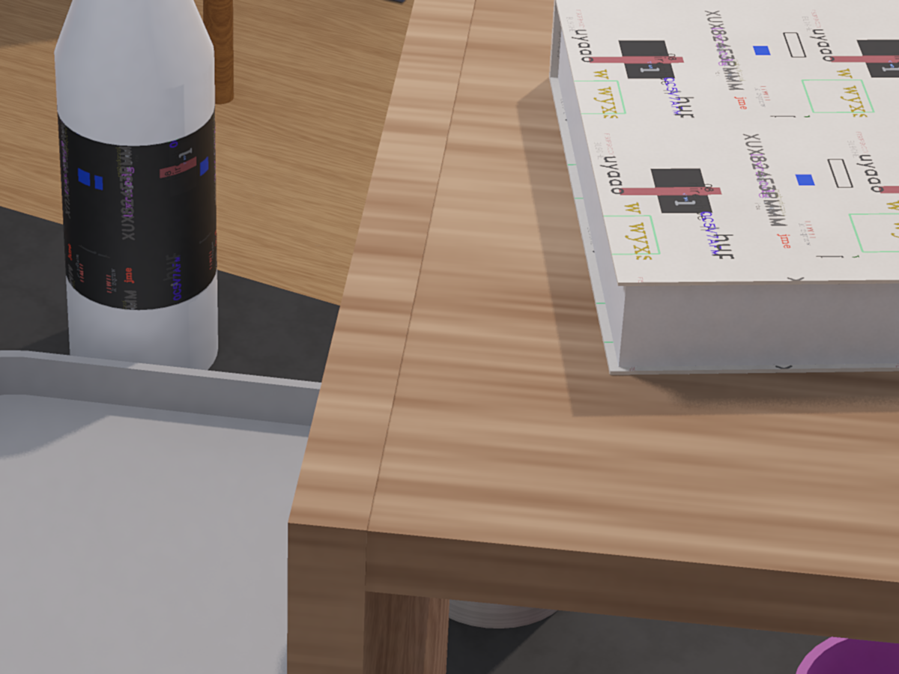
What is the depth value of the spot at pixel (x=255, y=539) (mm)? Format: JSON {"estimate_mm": 1012}
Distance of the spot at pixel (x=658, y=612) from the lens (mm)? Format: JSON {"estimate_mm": 552}
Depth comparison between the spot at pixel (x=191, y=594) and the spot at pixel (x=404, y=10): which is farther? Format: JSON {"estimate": "spot at pixel (x=404, y=10)"}
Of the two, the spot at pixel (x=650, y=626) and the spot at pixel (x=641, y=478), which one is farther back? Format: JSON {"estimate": "spot at pixel (x=650, y=626)"}
